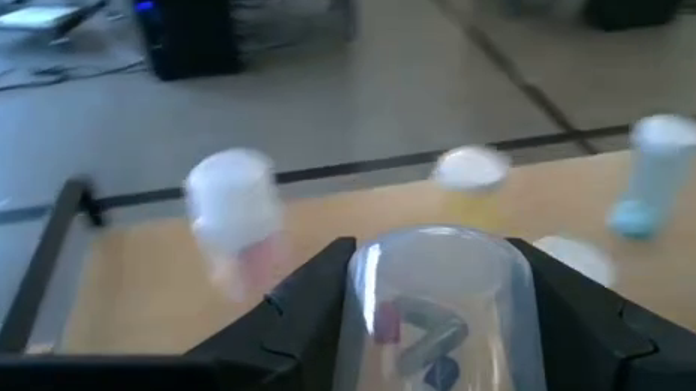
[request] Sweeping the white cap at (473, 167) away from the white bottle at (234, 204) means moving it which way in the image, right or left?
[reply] right
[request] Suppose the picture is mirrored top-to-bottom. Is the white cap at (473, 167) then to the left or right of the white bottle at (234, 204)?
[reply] right
